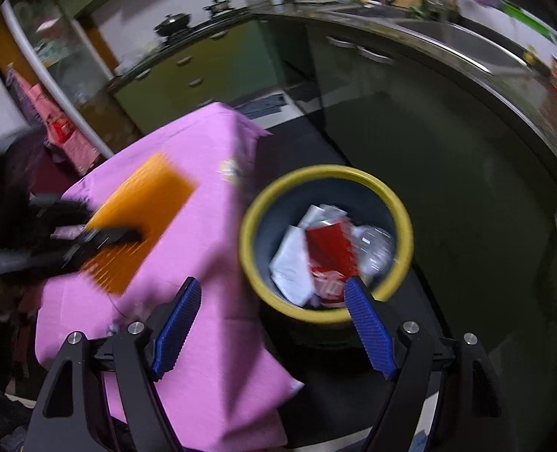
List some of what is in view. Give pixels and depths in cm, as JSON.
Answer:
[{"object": "bin", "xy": [249, 234], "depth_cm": 33.4}, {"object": "table", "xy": [204, 260], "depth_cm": 27.3}, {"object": "red can", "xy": [328, 245], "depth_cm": 27.5}]

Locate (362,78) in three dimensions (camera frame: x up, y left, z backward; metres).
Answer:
(0.466, -0.271, -0.589)

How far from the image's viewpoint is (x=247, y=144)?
1.538ft

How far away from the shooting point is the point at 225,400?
187mm

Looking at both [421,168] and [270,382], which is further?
[421,168]

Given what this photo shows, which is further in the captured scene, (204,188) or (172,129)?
(172,129)

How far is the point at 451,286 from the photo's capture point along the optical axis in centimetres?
56.1

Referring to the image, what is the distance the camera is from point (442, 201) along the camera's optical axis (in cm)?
49.6

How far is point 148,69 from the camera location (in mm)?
1267

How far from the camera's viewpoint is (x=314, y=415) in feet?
2.174

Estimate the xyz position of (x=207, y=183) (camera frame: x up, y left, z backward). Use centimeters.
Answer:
(6.4, 10.8, -33.8)

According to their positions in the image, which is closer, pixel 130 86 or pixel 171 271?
pixel 171 271

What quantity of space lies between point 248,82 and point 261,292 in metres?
1.906

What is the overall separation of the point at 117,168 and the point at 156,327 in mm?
555

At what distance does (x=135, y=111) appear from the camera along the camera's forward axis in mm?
1502

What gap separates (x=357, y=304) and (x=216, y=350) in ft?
0.596

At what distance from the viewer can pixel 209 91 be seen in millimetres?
1621

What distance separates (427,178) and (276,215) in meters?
0.449
